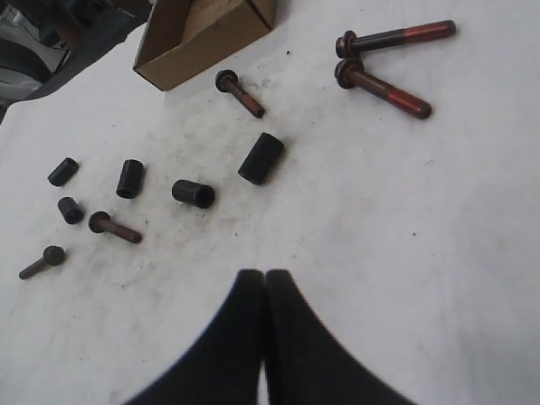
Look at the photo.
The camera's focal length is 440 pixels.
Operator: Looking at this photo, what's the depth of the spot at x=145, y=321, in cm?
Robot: 31 cm
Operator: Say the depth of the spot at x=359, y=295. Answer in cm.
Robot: 22 cm
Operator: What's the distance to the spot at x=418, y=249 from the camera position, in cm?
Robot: 22 cm
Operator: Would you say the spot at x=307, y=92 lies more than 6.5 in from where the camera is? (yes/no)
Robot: yes
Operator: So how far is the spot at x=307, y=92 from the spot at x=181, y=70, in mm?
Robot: 177 mm
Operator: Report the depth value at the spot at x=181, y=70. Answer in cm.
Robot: 44 cm
